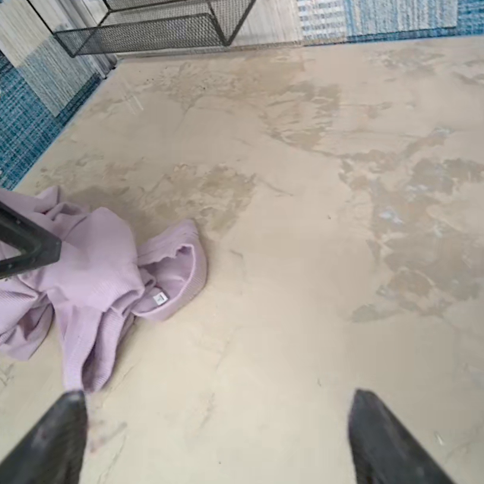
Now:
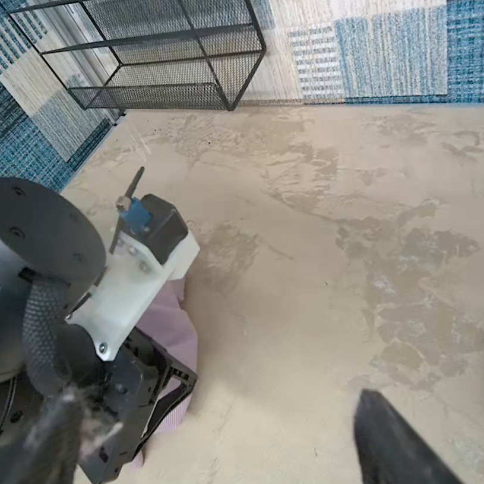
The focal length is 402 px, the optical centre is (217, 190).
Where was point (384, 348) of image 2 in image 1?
[391, 277]
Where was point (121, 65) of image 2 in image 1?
[110, 11]
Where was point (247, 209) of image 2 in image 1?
[244, 150]
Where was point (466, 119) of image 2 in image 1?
[477, 47]
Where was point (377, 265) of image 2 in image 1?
[384, 196]
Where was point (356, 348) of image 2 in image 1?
[361, 278]
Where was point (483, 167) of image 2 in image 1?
out of view
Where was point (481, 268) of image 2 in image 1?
out of view
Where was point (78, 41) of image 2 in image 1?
out of view
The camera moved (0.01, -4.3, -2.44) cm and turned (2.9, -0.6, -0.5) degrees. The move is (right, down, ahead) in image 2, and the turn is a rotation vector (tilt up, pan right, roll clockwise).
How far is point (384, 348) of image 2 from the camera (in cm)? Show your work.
Same point in image 1: (391, 277)
Lens distortion: small, but non-square pixels can throw off triangulation
Depth ≈ 34.0 cm
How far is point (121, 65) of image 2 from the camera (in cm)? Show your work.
Same point in image 1: (110, 11)
Lens distortion: small, but non-square pixels can throw off triangulation
Depth ≈ 75.7 cm
